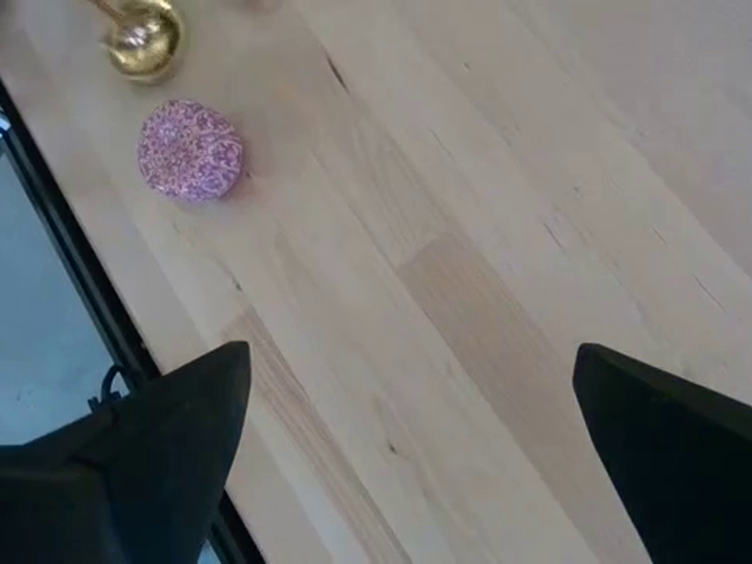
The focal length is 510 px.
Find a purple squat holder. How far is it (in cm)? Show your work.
Location: (190, 154)
Endpoints: (141, 135), (241, 168)
Size in pixels = √((241 - 141)² + (168 - 135)²) = 105 px
Physical size ≈ 6.6 cm
Distance from the camera = focal length × physical size / size in pixels = 510 × 6.6 / 105 = 32.1 cm
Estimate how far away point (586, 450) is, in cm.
26.8
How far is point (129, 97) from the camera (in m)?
0.382
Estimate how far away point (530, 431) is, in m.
0.278
